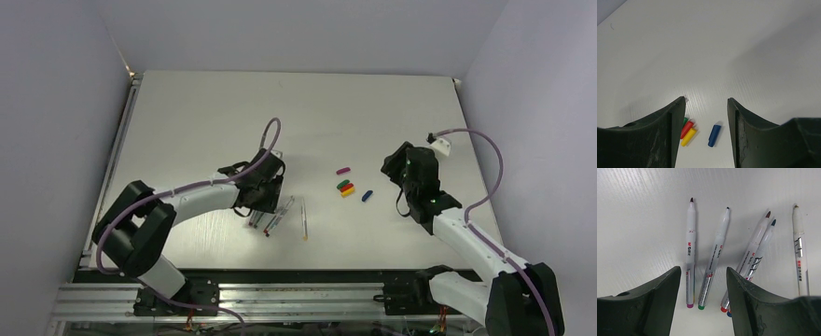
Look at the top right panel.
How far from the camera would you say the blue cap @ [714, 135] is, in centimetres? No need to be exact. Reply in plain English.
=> 25 centimeters, roughly.
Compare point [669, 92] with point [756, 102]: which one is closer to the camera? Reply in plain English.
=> Point [756, 102] is closest.
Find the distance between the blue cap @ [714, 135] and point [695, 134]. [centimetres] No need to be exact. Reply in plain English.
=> It comes to 5 centimeters.
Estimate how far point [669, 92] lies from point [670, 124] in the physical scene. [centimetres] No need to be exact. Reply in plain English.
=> About 23 centimeters apart.
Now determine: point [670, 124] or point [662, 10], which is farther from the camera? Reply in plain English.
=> The more distant is point [662, 10].
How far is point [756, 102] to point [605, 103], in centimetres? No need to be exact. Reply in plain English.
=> That's roughly 43 centimeters.
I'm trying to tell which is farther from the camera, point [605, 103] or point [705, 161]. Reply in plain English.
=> Probably point [605, 103].
